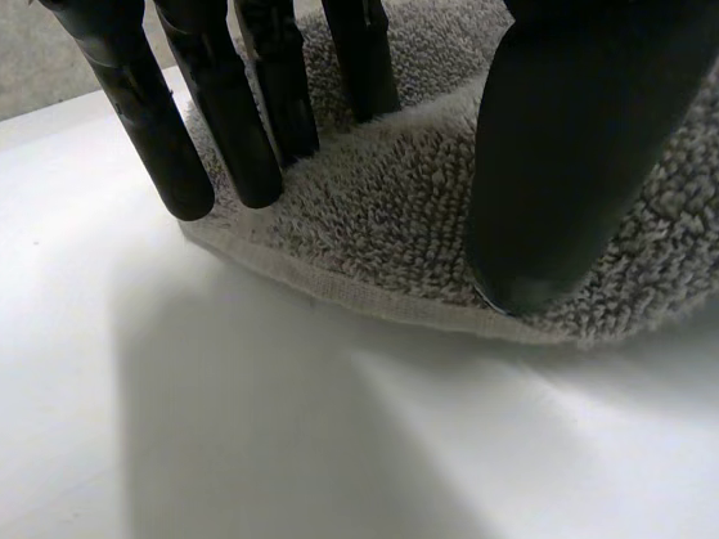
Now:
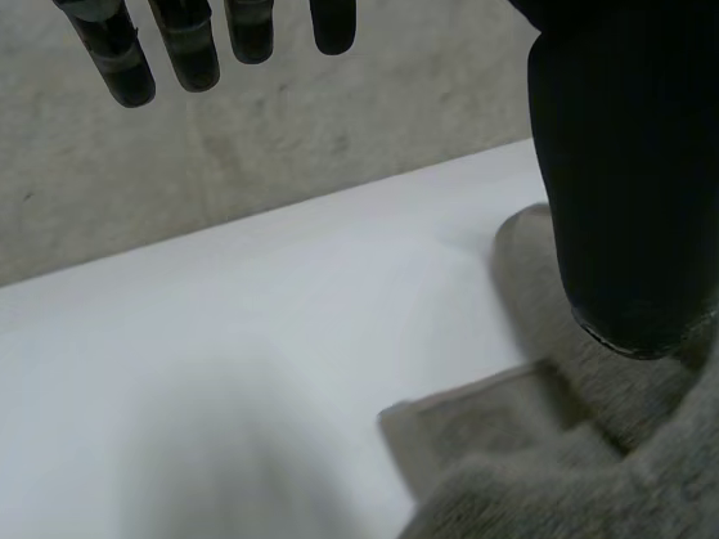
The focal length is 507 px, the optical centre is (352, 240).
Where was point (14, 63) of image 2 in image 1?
out of view
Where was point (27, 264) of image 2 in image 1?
[44, 88]
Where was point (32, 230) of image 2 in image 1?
[44, 46]
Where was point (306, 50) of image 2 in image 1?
out of view
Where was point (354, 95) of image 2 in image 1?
out of view
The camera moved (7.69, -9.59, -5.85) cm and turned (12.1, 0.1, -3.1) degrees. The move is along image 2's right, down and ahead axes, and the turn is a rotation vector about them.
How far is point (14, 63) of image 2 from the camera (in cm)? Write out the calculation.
Same point in image 1: out of view, so can't triangulate
Depth by eye ≈ 56.7 cm
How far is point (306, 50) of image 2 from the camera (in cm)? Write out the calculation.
Same point in image 1: out of view, so can't triangulate
Depth by eye ≈ 70.9 cm
